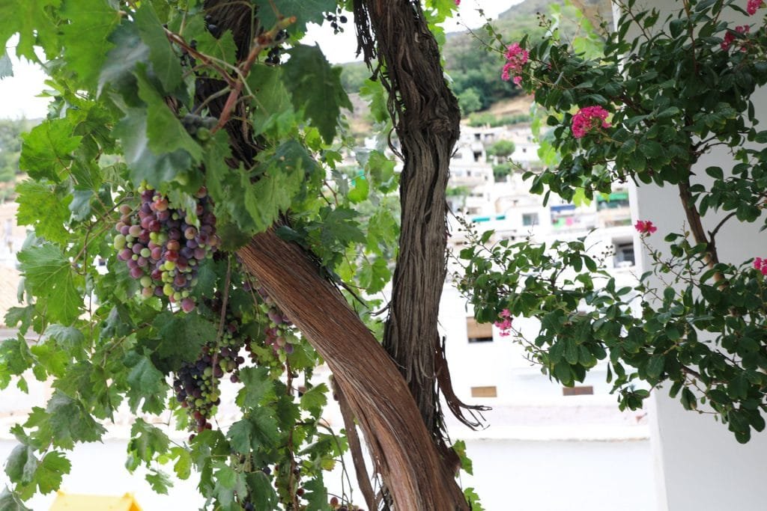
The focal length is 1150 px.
The span of the ripening grape bunch at pixel (210,372) along its longest direction is 18cm.
The real-world width of the grape cluster at pixel (165,245) is close to 13cm.
The ripening grape bunch at pixel (210,372) is roughly 8cm across.
Out of the grape cluster at pixel (165,245) and the ripening grape bunch at pixel (210,372), the one further from the camera is the ripening grape bunch.
